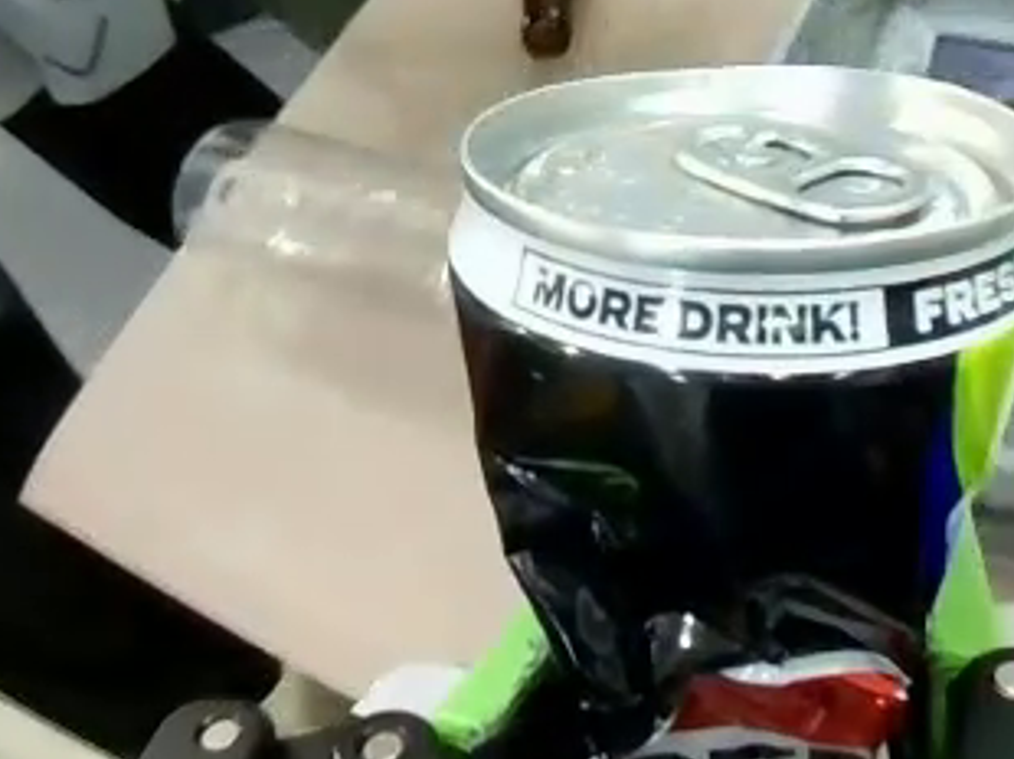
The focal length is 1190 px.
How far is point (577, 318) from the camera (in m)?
0.098
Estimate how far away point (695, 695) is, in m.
0.111
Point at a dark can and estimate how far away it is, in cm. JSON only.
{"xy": [753, 286], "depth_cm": 9.4}
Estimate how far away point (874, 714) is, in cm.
10.7
